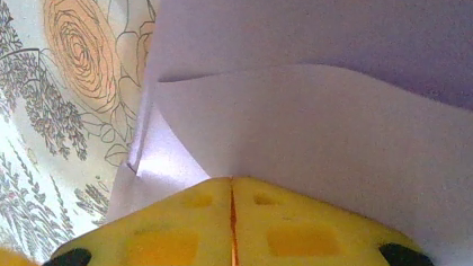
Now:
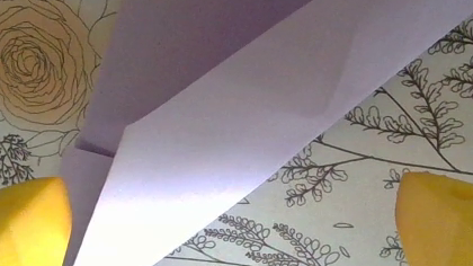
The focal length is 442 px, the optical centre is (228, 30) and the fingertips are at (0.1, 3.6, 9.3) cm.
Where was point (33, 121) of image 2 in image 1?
[83, 100]
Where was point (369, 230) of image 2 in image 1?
out of view
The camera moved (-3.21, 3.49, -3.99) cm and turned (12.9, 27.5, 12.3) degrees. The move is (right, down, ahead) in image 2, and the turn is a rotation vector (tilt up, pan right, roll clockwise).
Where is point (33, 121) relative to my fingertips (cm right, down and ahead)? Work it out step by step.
Same point in image 1: (83, 100)
Lens distortion: small
With the camera's turn undone = (83, 100) rotated by (-12.9, -27.5, -12.3) degrees = (-210, 331)
Disparity in x = -210 - 33 = -243 px
Pixels from centre = -210 - 228 = -438 px
Depth = (focal length × move right - pixels from centre × move ahead) / disparity = (442 × (-3.21) - (-438) × (-3.99)) / (-243) = (-1418.82 - 1747.62) / (-243) = -3166.44 / (-243) = 13.0 cm
Right of the camera = (x - centre x) × depth / focal length = (33 - 228) × 13.0 / 442 = -5.7 cm
Down from the camera = (y - centre y) × depth / focal length = (121 - 30) × 13.0 / 442 = 2.7 cm
Offset = (right, down, depth) - fingertips = (-5.7, 2.7, 13.0) - (0.1, 3.6, 9.3) = (-5.8, -0.9, 3.7) cm
Is that point where the fingertips would close? no
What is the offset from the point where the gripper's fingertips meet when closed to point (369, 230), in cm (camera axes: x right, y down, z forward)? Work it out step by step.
Same point in image 1: out of view, so can't triangulate
Depth ≈ 11.5 cm
Right of the camera = (x - centre x) × depth / focal length = (369 - 228) × 11.5 / 442 = 3.7 cm
Down from the camera = (y - centre y) × depth / focal length = (230 - 30) × 11.5 / 442 = 5.2 cm
Offset = (right, down, depth) - fingertips = (3.7, 5.2, 11.5) - (0.1, 3.6, 9.3) = (3.6, 1.6, 2.2) cm
Is that point where the fingertips would close? no
